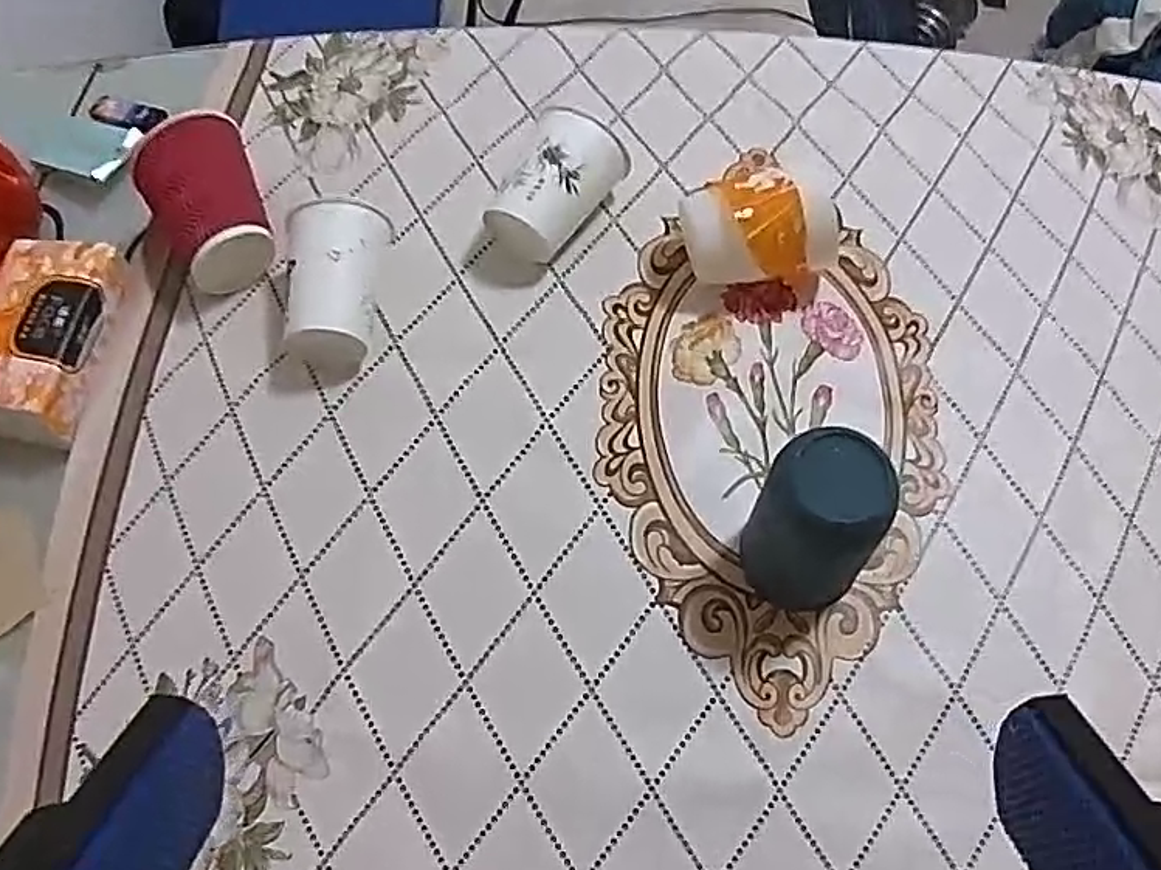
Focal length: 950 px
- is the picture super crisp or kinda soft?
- it's a bit soft and grainy, but the main objects are still easy to make out.
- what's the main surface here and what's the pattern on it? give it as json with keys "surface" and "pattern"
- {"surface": "table with a light-colored cover", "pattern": "dotted diamond lattice with flowers and an ornate oval frame"}
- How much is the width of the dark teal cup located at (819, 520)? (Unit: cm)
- My estimate is 6.3 cm.
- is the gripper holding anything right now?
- no, the two blue and black fingers are wide apart with nothing between them.
